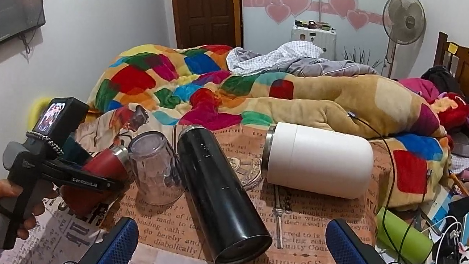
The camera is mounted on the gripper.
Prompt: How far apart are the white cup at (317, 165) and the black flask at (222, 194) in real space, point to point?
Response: 4.5 in.

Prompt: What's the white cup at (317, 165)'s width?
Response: 3.1 in.

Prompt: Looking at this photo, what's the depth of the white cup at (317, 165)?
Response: 9.7 in.

